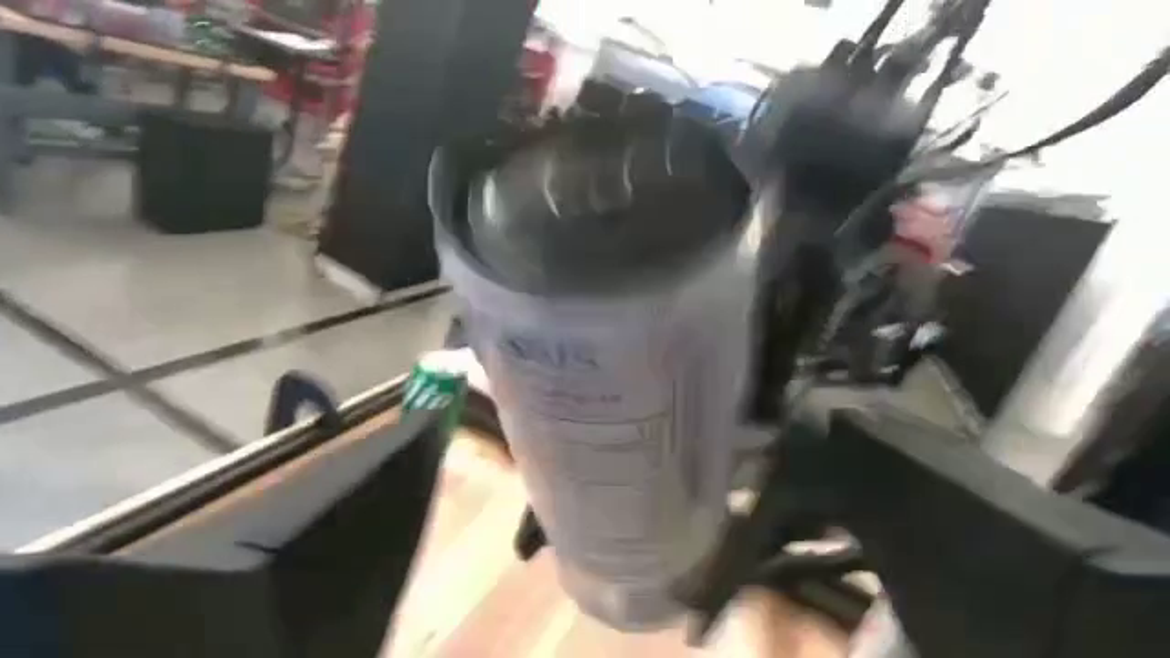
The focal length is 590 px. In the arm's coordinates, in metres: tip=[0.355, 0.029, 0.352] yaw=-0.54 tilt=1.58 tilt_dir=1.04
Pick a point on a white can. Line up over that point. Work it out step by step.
White can: pixel (615, 368)
Where the gripper would land: (643, 437)
Offset right in the picture ~ -0.010 m
Offset up in the picture ~ 0.001 m
Picture right, in the arm's axes = (cos(yaw), sin(yaw)) = (cos(-0.54), sin(-0.54)) = (0.858, -0.514)
Picture up, in the arm's axes = (-sin(yaw), cos(yaw)) = (0.514, 0.858)
Move = offset right * picture right + offset up * picture up = -0.010 * (0.858, -0.514) + 0.001 * (0.514, 0.858) = (-0.008, 0.006) m
Goal = tip + move = (0.355, 0.029) + (-0.008, 0.006) = (0.347, 0.035) m
Length of the move = sqrt((-0.008)**2 + 0.006**2) = 0.010 m
Lined up before the move (within 0.02 m)? 0.010 < 0.02, so yes
